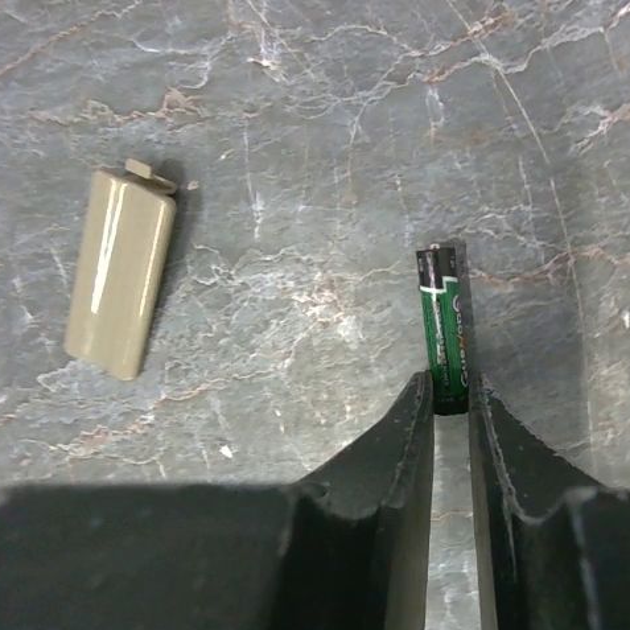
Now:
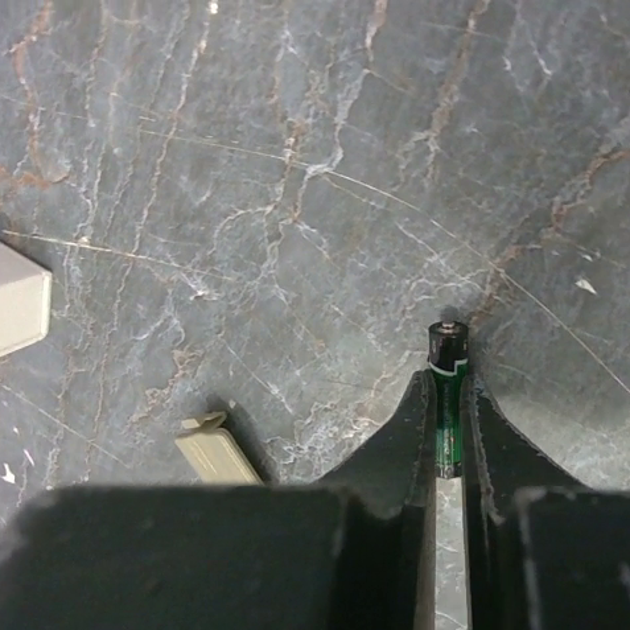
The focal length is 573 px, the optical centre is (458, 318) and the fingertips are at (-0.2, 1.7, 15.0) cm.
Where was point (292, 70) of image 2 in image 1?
out of view
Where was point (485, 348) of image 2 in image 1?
[504, 309]
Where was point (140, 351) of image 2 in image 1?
[127, 60]
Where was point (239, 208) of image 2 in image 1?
[386, 28]
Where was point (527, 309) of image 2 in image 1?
[566, 303]
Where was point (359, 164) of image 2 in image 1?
[531, 88]
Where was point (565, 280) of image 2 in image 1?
[614, 302]
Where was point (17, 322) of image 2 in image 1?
out of view
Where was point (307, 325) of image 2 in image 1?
[353, 174]
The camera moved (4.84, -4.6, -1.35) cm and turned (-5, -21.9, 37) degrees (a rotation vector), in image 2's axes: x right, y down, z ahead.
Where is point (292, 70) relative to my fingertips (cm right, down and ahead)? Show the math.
In image 1: out of view, so can't triangulate
Depth by eye ~ 13.7 cm
Right of the camera = (x - centre x) * depth / focal length = (292 - 458) * 13.7 / 573 = -4.0 cm
Down from the camera = (y - centre y) * depth / focal length = (70 - 318) * 13.7 / 573 = -5.9 cm
Offset = (right, down, depth) - fingertips = (-4.0, -5.9, 13.7) - (-0.2, 1.7, 15.0) = (-3.8, -7.6, -1.3) cm
Between the fingers? no
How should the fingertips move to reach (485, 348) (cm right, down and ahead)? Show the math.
In image 1: (504, 309)
Lens distortion: small
With the camera's turn undone = (504, 309) rotated by (5, 21.9, -37) degrees = (694, 155)
Parallax in x = 694 - 485 = 209 px
Pixels from centre = 694 - 458 = 236 px
Depth = (focal length * move right - pixels from centre * move ahead) / parallax = (573 * 4.84 - 236 * (-1.35)) / 209 = (2773.32 - (-318.6)) / 209 = 3091.92 / 209 = 14.8 cm
Right of the camera = (x - centre x) * depth / focal length = (485 - 458) * 14.8 / 573 = 0.7 cm
Down from the camera = (y - centre y) * depth / focal length = (348 - 318) * 14.8 / 573 = 0.8 cm
Offset = (right, down, depth) - fingertips = (0.7, 0.8, 14.8) - (-0.2, 1.7, 15.0) = (0.9, -0.9, -0.2) cm
Between the fingers? maybe
